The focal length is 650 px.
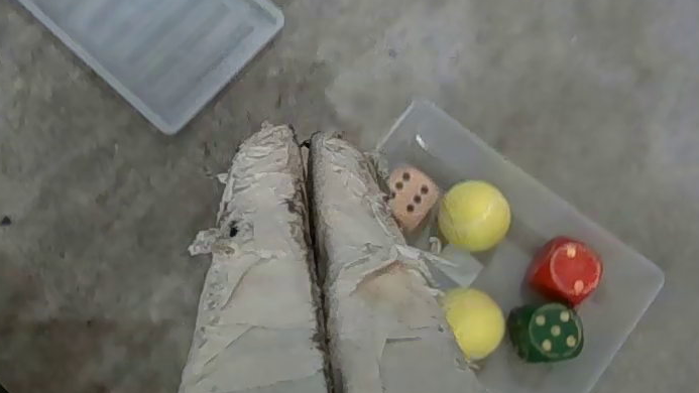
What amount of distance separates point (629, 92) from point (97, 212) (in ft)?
1.84

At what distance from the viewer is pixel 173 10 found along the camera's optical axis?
68.8cm

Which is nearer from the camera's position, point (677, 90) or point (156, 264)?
point (156, 264)

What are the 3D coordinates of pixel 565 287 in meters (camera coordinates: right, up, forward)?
(0.185, -0.080, 0.607)

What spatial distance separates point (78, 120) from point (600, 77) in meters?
0.55

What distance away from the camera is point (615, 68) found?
28.45 inches

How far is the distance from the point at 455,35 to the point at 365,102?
123 mm

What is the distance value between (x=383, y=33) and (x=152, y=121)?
26.2 cm

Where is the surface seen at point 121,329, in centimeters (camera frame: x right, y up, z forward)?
(-22.2, -12.9, 60.7)

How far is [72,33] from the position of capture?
0.67 meters

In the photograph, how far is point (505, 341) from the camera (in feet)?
2.06

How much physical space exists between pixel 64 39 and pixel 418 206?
41.5 centimetres

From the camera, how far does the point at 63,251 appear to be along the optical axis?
61.8cm

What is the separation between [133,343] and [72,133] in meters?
0.23

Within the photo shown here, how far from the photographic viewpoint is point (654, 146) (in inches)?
27.77

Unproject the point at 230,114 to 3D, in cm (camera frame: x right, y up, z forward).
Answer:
(-12.6, 8.6, 66.8)

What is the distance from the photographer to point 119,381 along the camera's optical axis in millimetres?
596

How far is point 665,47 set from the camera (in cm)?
73.4

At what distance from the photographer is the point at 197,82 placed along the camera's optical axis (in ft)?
2.20
